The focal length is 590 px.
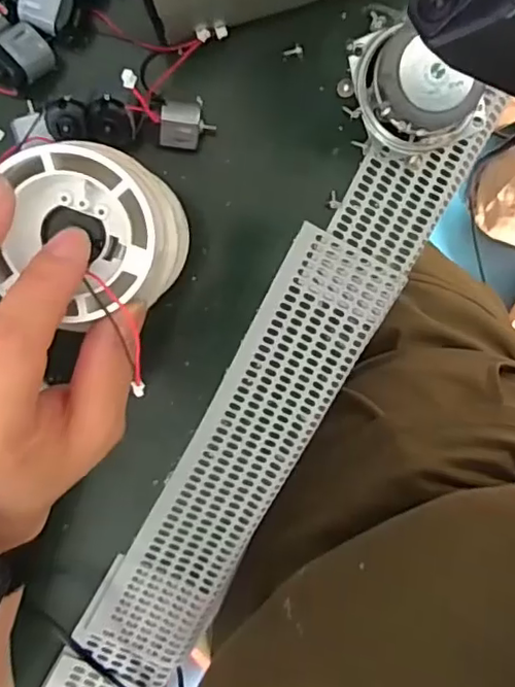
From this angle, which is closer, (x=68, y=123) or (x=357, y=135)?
(x=68, y=123)

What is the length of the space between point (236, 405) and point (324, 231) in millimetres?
93

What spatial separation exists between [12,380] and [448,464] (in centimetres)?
25.4

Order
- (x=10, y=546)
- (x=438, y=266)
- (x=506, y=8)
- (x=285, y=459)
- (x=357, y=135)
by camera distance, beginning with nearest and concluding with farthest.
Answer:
1. (x=506, y=8)
2. (x=10, y=546)
3. (x=357, y=135)
4. (x=285, y=459)
5. (x=438, y=266)

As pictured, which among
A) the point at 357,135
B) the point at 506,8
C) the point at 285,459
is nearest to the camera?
the point at 506,8

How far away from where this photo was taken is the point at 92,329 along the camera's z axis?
200 mm

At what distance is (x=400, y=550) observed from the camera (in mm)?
243

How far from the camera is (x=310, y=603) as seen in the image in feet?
0.816

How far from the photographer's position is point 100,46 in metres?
0.270

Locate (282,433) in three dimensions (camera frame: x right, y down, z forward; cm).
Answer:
(1.3, 4.3, 29.0)

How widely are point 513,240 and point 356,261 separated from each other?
2.423 ft

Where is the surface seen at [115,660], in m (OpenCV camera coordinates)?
(-0.070, 0.158, 0.308)

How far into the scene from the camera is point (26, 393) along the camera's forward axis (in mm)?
181

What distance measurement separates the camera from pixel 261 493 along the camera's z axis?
29.5 centimetres

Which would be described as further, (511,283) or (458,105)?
(511,283)

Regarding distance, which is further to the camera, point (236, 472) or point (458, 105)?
point (236, 472)

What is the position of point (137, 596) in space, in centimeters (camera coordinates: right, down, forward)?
(-5.8, 12.5, 30.2)

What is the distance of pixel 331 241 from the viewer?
0.897 feet

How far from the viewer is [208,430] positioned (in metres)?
0.289

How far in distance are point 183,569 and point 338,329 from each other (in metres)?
0.142

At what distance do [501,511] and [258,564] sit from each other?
6.77 inches

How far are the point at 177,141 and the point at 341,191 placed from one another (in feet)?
0.250

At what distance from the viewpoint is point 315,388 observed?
28.6 cm
